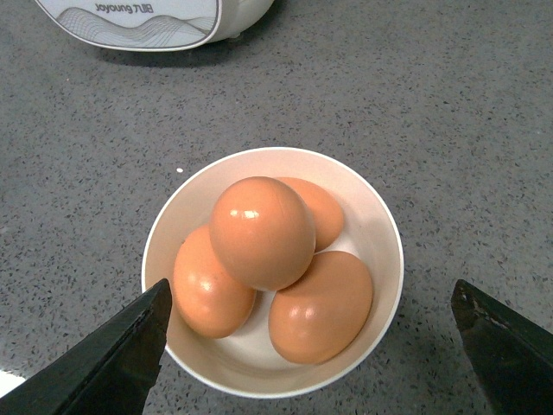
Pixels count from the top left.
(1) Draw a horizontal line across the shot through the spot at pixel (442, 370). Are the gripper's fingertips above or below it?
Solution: above
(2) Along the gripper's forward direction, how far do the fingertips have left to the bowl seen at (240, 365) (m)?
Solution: 0.029 m
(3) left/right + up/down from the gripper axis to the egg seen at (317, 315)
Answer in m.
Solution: right: 0.009 m, down: 0.040 m
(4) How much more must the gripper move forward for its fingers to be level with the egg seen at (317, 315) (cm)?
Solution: 2.8 cm
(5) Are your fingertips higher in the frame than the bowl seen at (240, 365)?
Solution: yes
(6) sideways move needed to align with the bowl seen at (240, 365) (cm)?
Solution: left: 2.5 cm
